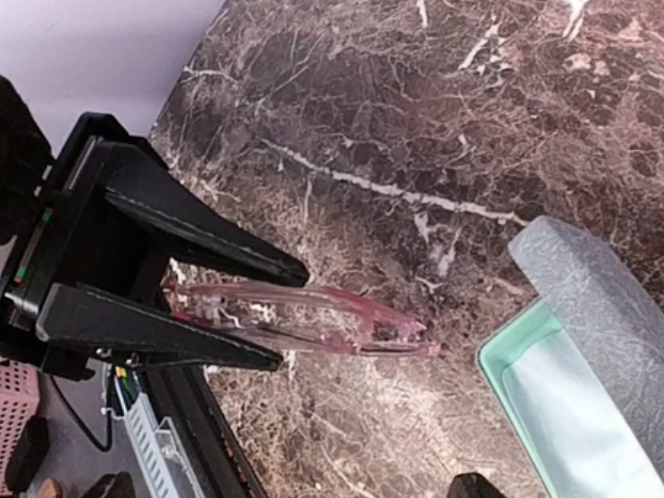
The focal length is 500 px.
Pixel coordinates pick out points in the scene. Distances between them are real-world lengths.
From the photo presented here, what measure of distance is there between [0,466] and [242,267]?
0.78 m

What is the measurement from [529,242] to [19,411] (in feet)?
2.47

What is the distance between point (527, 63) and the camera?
0.865ft

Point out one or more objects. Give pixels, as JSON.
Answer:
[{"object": "sunglasses", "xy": [361, 325]}]

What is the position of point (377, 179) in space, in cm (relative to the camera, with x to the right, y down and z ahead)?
(3.0, -4.5, 32.0)

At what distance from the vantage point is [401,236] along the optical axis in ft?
0.97

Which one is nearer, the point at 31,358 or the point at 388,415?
the point at 31,358

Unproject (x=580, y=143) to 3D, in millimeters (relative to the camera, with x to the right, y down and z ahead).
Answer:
(127, -53, 231)

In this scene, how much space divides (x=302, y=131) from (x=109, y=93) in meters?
0.37

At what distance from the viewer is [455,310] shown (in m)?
0.26

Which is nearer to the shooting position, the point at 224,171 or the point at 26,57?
the point at 224,171

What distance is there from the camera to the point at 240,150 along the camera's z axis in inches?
17.57

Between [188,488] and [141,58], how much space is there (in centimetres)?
53.5

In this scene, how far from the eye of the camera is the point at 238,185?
432 mm

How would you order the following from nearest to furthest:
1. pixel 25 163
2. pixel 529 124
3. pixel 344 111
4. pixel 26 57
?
pixel 25 163, pixel 529 124, pixel 344 111, pixel 26 57

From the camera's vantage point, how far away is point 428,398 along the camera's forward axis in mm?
252

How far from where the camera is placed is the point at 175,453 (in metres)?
0.38

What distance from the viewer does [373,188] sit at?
0.32 m
